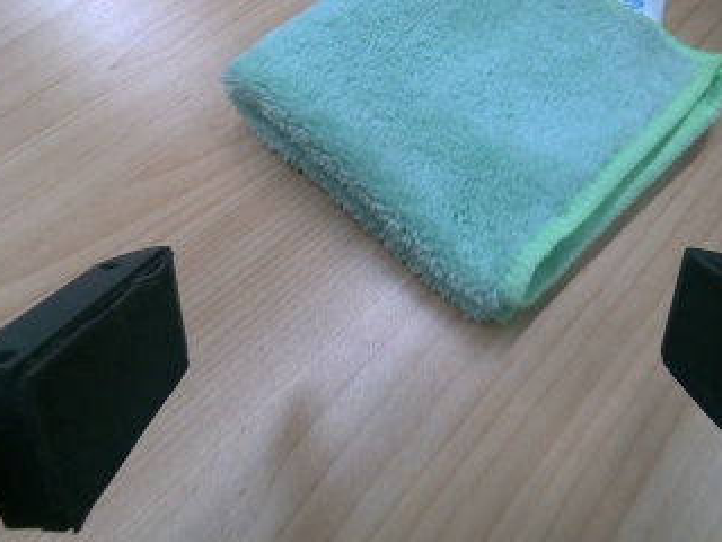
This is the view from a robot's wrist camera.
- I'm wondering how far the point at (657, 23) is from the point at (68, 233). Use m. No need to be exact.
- About 0.22 m.
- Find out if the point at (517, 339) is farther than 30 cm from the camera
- No.
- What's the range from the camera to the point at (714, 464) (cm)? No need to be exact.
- About 12 cm.
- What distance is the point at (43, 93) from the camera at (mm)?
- About 202 mm.
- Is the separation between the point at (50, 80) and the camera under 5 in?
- No.
